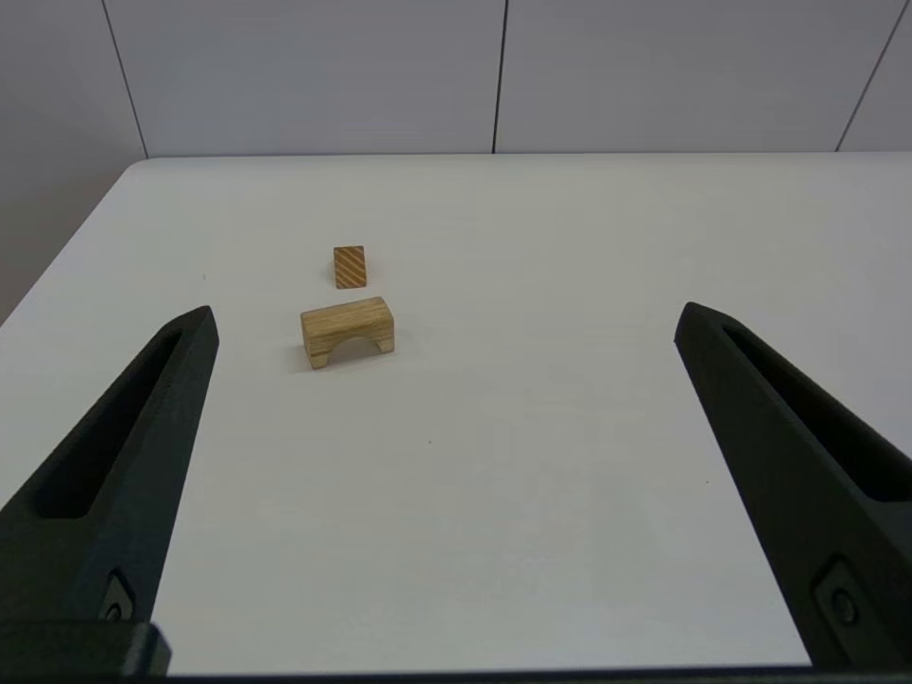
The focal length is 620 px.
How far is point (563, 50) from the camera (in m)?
0.623
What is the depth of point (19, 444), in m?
0.374
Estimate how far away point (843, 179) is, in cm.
65.4
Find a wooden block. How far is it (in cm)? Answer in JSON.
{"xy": [357, 319], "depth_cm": 41.6}
